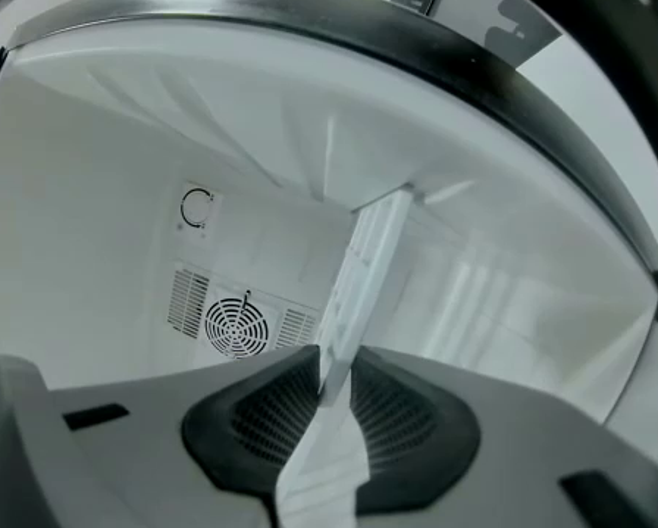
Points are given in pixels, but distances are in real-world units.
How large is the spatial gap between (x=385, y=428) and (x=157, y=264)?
0.302 meters

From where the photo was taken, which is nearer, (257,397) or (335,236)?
(257,397)

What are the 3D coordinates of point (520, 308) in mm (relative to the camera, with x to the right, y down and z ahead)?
(178, 45, 169)

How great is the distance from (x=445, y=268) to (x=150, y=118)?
0.305m

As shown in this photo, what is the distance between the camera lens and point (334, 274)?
258 mm

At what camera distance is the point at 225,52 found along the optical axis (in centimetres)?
3.2

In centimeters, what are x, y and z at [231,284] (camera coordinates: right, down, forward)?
(-11.8, 2.6, 25.7)

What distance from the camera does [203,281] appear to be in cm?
25.5

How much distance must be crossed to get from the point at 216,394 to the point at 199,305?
241 mm

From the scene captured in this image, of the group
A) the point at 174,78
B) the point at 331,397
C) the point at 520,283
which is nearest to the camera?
the point at 174,78

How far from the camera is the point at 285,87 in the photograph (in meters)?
0.039

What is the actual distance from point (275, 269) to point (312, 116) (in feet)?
0.690

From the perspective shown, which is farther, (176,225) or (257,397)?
(176,225)

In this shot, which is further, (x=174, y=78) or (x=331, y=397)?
(x=331, y=397)

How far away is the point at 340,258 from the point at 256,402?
7.82 inches

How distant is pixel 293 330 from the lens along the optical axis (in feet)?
0.887

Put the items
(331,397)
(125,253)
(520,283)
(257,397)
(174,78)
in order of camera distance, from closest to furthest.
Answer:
(174,78)
(257,397)
(331,397)
(520,283)
(125,253)

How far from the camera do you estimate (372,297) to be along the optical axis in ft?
0.324

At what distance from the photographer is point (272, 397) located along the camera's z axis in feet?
0.247

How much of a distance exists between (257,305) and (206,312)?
0.072m

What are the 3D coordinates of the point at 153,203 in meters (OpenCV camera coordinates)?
(-0.213, -0.068, 0.222)

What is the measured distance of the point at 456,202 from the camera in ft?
0.234

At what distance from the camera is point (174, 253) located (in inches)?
9.71
